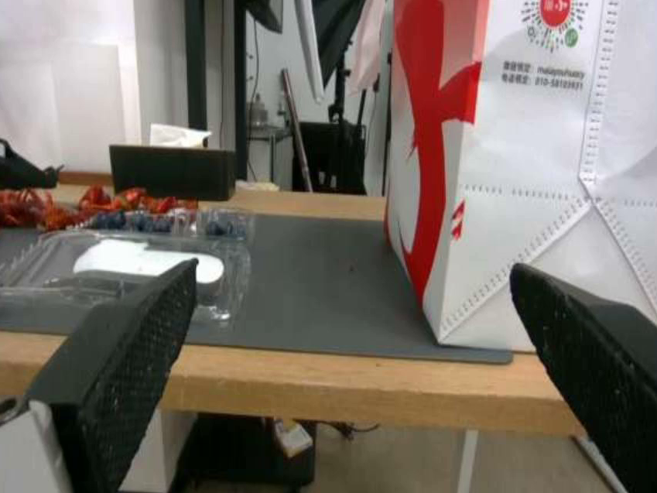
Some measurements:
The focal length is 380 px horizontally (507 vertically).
Okay, the container near (128, 253) versus point (374, 150): which one's closer to the camera?
the container near (128, 253)
Estimate the real-world distance between the container near (128, 253) and point (366, 306). Measure in inches. No need to be exact.
9 in
From the camera, how far is point (443, 371)? Measure in inches. No need to be exact.
10 in
Please report the distance between the lens and point (528, 487). Measure in inches. No need to be exact.
50 in
camera to point (170, 18) distance pls
Measure in inches. No need to be exact.
38 in
What's the range from the camera to point (62, 241)? Measure in inches. No need to be exact.
14 in
